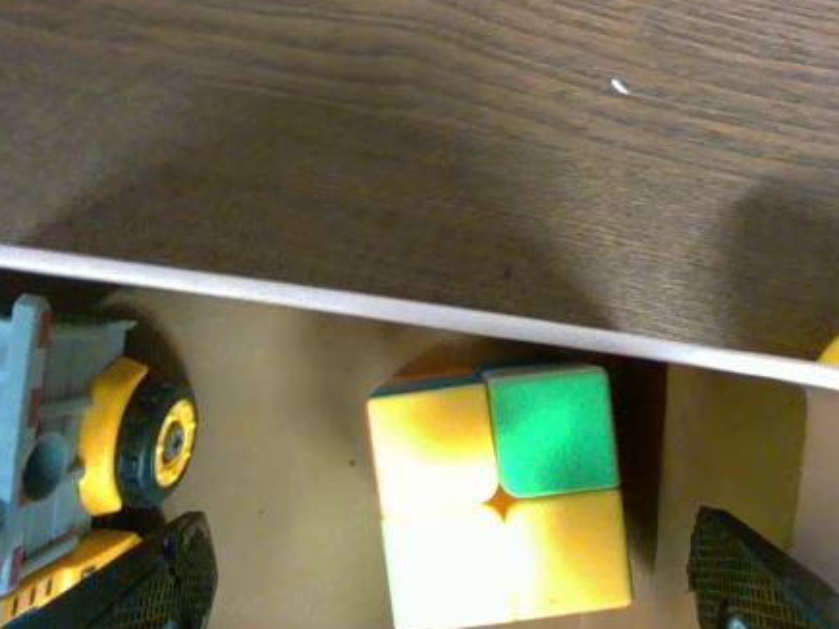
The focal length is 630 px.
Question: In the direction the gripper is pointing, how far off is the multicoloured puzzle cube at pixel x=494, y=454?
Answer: 34 mm

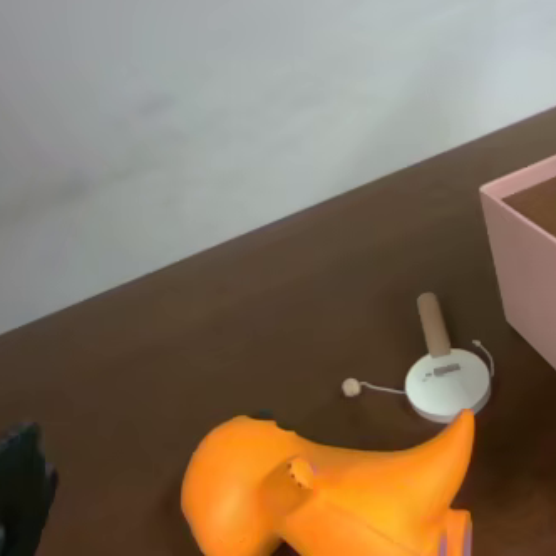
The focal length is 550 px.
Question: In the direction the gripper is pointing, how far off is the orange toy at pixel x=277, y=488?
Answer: 96 mm

